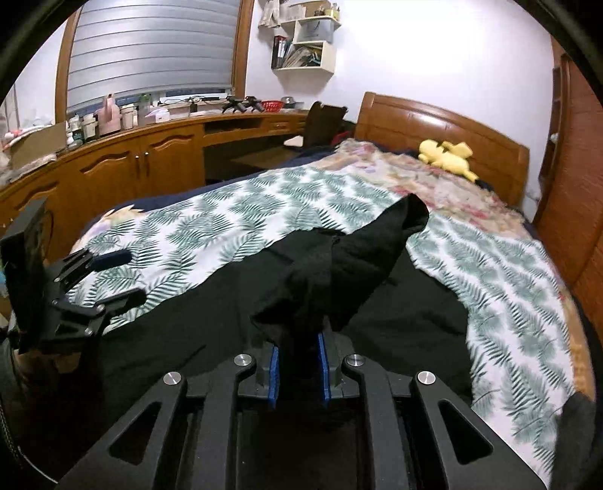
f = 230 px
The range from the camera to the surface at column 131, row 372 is 0.20 metres.
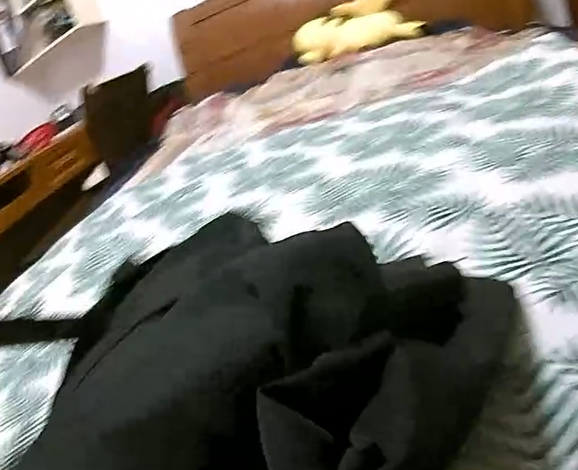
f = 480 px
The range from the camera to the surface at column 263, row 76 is 1.87 metres.
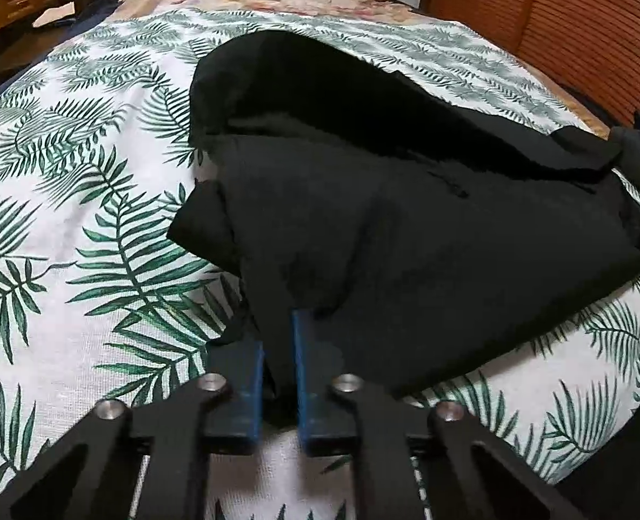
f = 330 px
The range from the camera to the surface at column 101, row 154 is 0.21 metres.
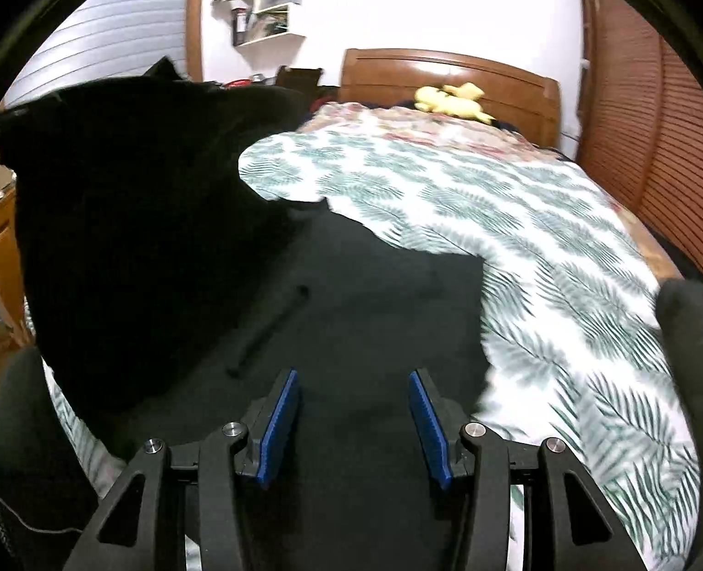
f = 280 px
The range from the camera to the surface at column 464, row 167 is 0.67 metres.
